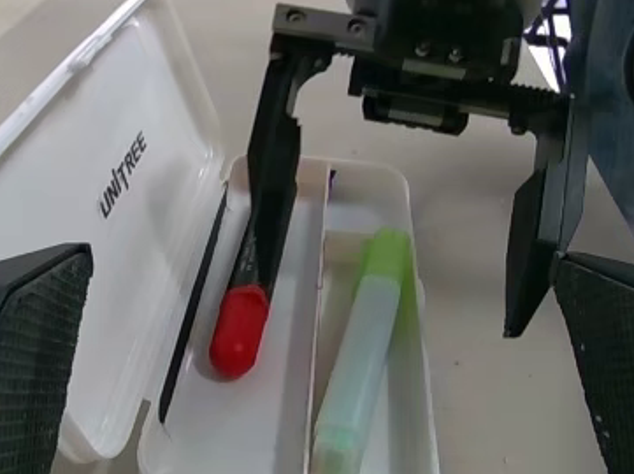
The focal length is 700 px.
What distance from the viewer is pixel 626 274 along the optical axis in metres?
0.086

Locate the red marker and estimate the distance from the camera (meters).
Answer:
(237, 327), 0.240 meters

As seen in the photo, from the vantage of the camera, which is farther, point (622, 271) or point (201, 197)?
point (201, 197)

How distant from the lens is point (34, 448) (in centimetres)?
7.9

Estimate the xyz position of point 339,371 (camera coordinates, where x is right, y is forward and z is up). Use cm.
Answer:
(0.7, 23.3, -4.5)

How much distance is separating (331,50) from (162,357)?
4.58 inches

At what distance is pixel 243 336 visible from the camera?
0.238 meters

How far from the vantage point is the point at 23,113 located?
0.174 meters

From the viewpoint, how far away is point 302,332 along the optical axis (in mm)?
264

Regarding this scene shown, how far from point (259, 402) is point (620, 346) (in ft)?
0.551

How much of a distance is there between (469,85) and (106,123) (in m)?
0.119

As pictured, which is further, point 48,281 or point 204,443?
point 204,443

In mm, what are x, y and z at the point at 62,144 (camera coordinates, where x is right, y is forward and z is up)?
(-74, 196, 27)

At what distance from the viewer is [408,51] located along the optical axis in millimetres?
197

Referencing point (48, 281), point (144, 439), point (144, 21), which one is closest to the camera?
point (48, 281)

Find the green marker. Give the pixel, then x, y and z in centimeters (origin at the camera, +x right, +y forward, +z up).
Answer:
(353, 355), at (1.2, 23.8, -4.0)

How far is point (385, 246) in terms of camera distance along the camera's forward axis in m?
0.284

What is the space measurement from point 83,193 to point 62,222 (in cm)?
1.6

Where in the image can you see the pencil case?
(72, 181)

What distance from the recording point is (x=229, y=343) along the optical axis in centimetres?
23.6
